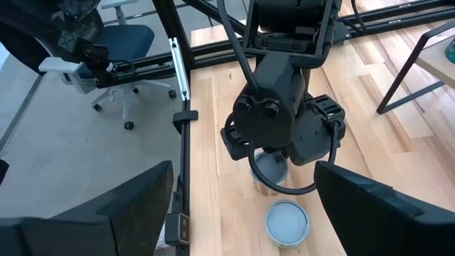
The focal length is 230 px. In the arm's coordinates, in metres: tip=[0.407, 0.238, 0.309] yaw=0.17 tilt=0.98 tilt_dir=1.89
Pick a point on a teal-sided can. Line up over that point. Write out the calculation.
Teal-sided can: at (451, 47)
Going straight down, the gripper lands at: (274, 252)
Error right in the picture ≈ 0.285 m
Error up in the picture ≈ 0.240 m
Picture right, in the arm's axes = (cos(yaw), sin(yaw)) = (cos(0.17), sin(0.17)) = (0.986, 0.169)
Picture up, in the arm's axes = (-sin(yaw), cos(yaw)) = (-0.169, 0.986)
Move = error right × picture right + error up × picture up = 0.285 × (0.986, 0.169) + 0.240 × (-0.169, 0.986) = (0.240, 0.285) m
Target = tip + move = (0.407, 0.238) + (0.240, 0.285) = (0.647, 0.523) m
Length of the move = √(0.240² + 0.285²) = 0.373 m
Lined up to begin with (within 0.02 m)? 0.373 ≥ 0.02, so no
